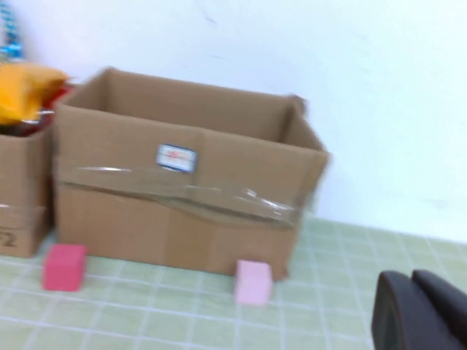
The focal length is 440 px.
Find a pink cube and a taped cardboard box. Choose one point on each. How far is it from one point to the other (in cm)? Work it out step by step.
Pink cube: pixel (253, 281), depth ≈ 50.6 cm
Taped cardboard box: pixel (186, 185), depth ≈ 48.3 cm
Gap across the image ≈ 13.2 cm
Depth gap = 50.6 − 48.3 = 2.3 cm
Straight-line distance = √(gap across the image² + depth gap²) = √(13.2² + 2.3²) = 13.4 cm
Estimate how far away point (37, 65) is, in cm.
53.3
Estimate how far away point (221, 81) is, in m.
0.619
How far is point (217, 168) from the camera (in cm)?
47.0
